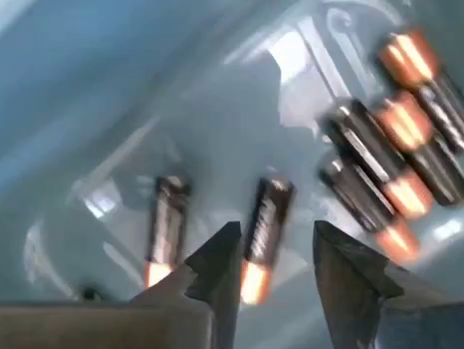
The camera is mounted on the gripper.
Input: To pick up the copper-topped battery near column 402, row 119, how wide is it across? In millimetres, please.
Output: About 12 millimetres.
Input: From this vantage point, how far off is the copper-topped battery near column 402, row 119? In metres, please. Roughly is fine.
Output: About 0.10 metres.
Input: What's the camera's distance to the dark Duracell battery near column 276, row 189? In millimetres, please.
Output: About 117 millimetres.
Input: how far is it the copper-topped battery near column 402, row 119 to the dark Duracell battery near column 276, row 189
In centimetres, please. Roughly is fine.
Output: About 5 centimetres.
